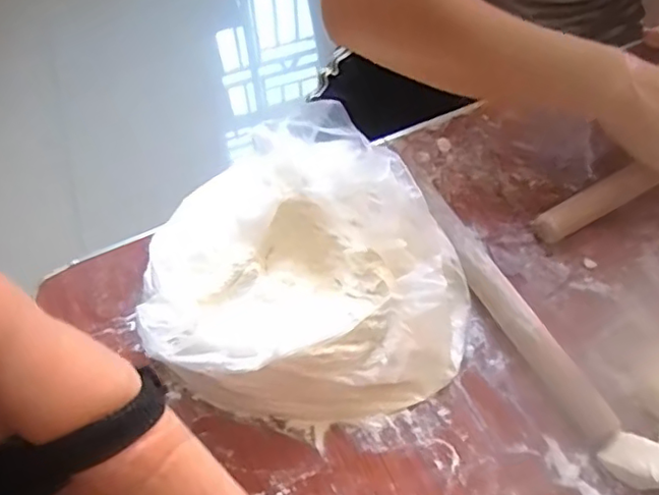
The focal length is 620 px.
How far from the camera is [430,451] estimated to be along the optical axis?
1.557 ft

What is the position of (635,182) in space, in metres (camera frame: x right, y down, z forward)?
(0.271, -0.057, 0.567)

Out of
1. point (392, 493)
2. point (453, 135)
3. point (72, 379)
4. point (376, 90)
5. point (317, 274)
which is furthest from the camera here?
point (376, 90)

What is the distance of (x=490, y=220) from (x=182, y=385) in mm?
306

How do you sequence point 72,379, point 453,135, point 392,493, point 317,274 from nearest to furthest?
point 72,379, point 392,493, point 317,274, point 453,135

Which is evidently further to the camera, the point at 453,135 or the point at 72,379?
the point at 453,135

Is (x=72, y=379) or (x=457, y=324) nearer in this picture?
(x=72, y=379)

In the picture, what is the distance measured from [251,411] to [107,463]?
204 mm

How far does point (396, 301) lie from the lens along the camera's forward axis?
48.4 cm

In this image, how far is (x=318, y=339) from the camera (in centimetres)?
44.8

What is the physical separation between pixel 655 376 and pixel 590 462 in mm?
85

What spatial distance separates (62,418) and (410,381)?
11.07 inches

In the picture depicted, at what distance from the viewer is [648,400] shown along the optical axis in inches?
18.99

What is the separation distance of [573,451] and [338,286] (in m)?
0.22

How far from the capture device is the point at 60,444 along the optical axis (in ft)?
1.05

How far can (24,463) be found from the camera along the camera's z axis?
1.022ft

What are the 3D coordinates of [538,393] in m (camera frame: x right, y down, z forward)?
(0.169, 0.119, 0.507)

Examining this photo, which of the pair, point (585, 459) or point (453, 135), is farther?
point (453, 135)

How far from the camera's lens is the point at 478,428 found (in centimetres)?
48.7

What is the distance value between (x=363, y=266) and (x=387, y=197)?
0.06 meters

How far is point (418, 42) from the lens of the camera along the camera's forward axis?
1.777ft

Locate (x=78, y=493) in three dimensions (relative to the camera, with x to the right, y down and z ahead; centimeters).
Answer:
(-12.0, 11.8, 28.9)

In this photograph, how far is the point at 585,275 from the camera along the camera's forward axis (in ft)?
1.78
